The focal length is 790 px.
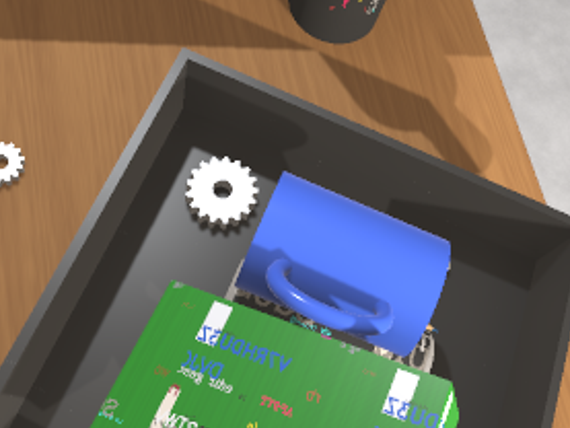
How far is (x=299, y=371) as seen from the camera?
406 mm

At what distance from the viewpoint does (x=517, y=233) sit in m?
0.562

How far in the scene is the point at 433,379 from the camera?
0.388 m

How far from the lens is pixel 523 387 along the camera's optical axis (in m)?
0.522

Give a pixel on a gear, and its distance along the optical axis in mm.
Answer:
(215, 204), 552 mm

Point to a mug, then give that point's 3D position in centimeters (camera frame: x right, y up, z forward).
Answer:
(346, 266), at (3.5, -2.8, 43.9)

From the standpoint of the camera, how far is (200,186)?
55.5 cm

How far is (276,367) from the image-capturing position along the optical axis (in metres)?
0.410

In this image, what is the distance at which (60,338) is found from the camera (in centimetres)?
52.0

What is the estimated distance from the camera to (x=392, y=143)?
0.522 meters
